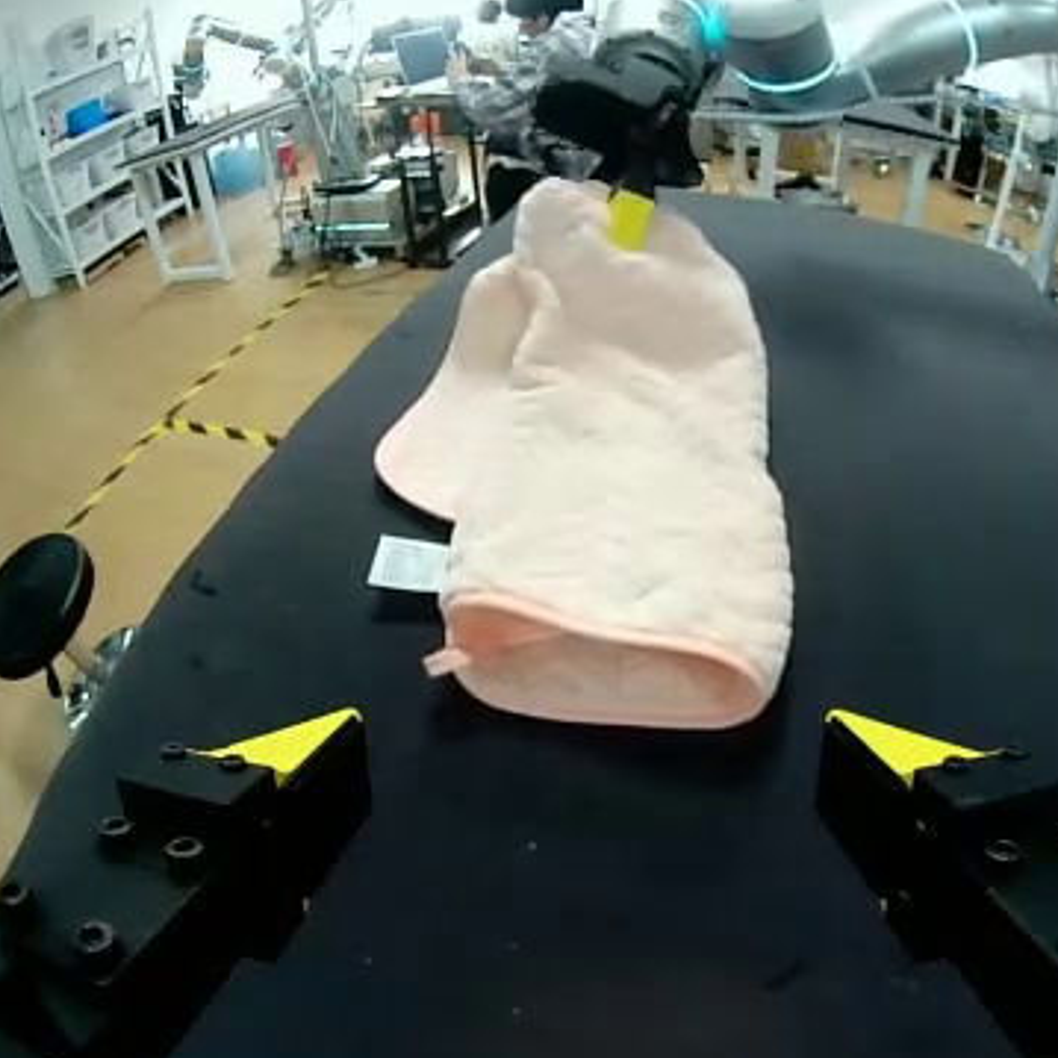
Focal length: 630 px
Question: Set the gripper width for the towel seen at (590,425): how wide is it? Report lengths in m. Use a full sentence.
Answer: The span of the towel seen at (590,425) from edge to edge is 0.222 m.

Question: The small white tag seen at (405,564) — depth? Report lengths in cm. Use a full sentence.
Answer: The camera sees the small white tag seen at (405,564) at a depth of 31.2 cm.

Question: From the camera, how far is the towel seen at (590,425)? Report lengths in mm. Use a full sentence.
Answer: From the viewpoint of this photo, the towel seen at (590,425) is 349 mm away.

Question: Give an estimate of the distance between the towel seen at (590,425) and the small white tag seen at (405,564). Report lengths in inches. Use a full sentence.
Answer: The towel seen at (590,425) and the small white tag seen at (405,564) are 5.0 in apart.

